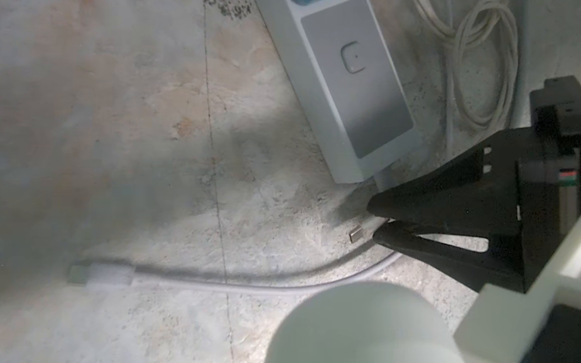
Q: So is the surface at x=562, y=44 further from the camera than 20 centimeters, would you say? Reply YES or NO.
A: YES
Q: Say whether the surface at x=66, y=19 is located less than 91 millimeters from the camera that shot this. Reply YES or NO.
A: NO
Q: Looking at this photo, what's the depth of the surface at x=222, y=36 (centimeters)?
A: Roughly 21.1 centimeters
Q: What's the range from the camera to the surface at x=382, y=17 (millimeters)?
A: Roughly 244 millimeters
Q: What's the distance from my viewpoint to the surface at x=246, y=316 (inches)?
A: Roughly 8.3 inches
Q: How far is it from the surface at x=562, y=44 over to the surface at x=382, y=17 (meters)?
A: Roughly 0.166 meters
